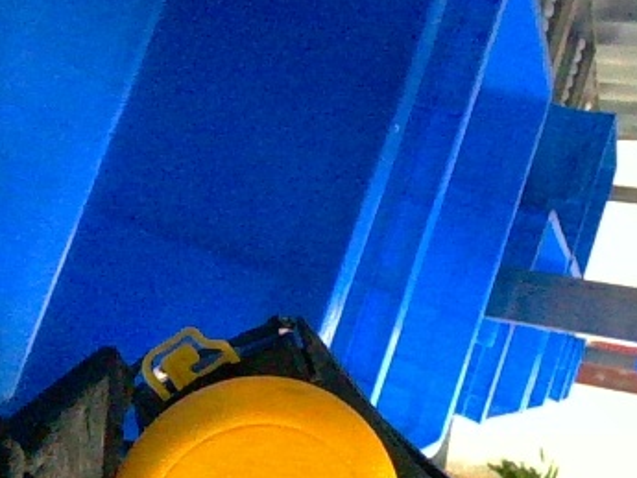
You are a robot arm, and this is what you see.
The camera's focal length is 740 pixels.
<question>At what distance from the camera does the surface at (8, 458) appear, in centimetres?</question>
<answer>Maybe 8.3 cm.</answer>
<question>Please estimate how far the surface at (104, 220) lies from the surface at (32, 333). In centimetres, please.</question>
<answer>Straight line: 6.2 cm.</answer>
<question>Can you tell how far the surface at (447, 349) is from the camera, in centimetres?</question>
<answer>69.9 cm or so.</answer>
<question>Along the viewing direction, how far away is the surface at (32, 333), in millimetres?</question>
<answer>Roughly 355 mm from the viewpoint.</answer>
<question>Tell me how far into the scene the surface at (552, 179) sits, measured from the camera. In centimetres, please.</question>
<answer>That's 106.1 cm.</answer>
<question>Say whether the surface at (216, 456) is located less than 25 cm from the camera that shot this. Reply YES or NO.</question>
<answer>YES</answer>
